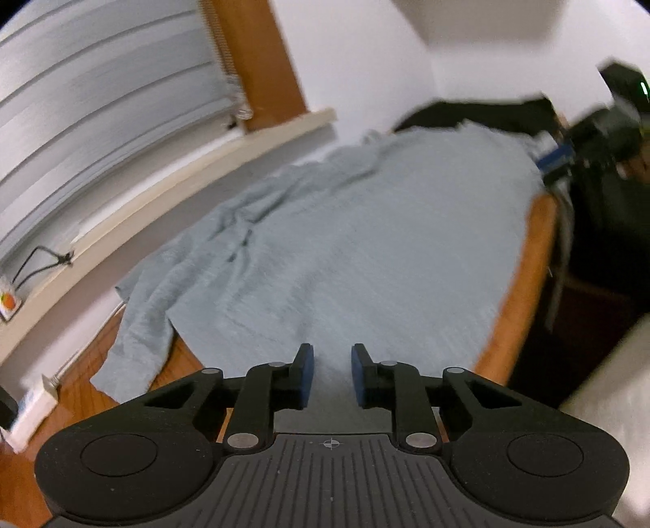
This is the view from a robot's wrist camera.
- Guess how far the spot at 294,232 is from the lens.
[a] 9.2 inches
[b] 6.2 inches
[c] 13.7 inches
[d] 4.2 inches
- [c]
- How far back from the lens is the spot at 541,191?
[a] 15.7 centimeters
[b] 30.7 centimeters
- [b]
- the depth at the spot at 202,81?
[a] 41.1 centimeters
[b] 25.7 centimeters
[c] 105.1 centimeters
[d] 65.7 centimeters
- [a]
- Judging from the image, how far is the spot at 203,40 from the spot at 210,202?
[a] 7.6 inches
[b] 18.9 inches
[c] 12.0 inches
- [c]
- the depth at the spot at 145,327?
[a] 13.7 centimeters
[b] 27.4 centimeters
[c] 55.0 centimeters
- [b]
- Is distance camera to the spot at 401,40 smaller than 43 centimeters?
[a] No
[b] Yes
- [a]
